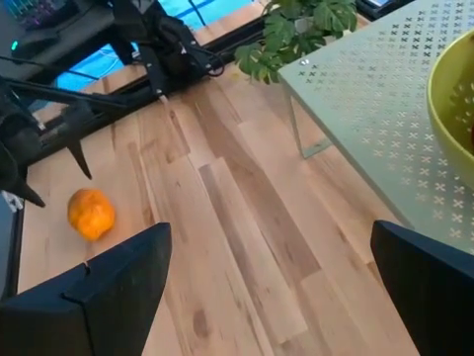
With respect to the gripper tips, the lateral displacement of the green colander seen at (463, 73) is 131 mm right.
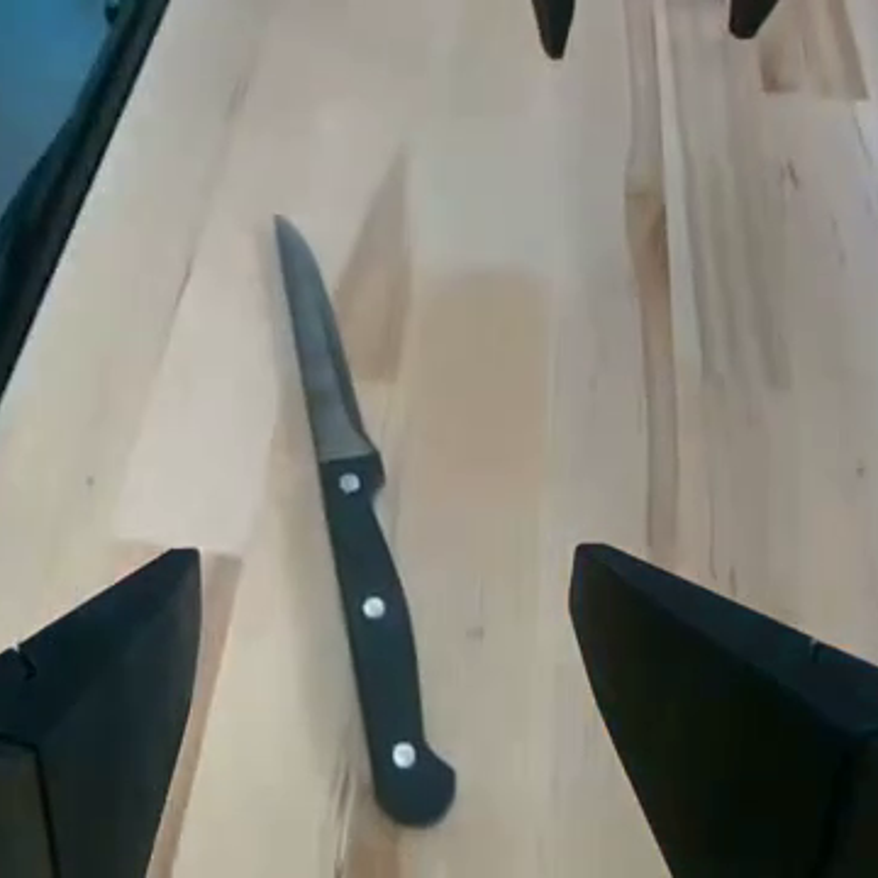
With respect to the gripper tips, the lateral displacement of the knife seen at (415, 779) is 12 mm right.
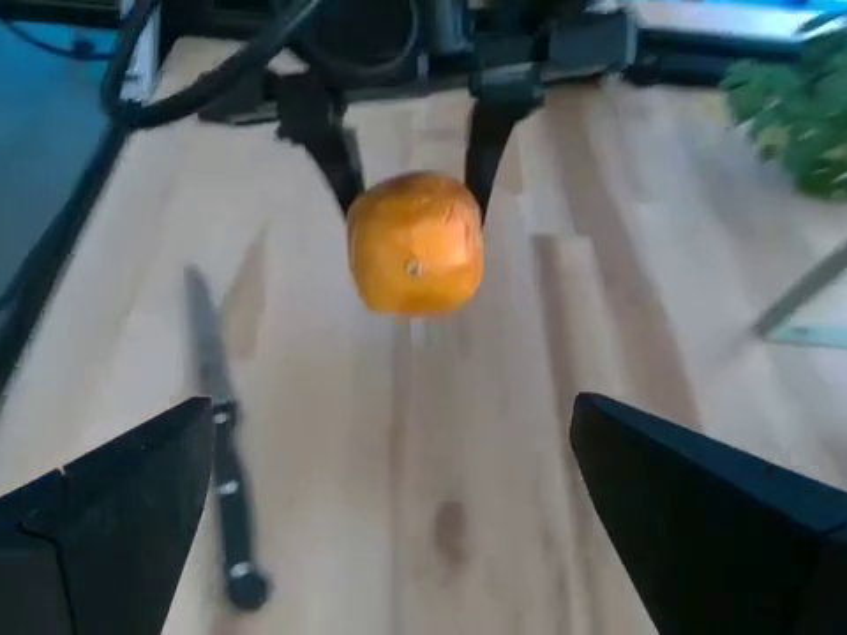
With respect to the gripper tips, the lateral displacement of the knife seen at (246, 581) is 59 mm left.
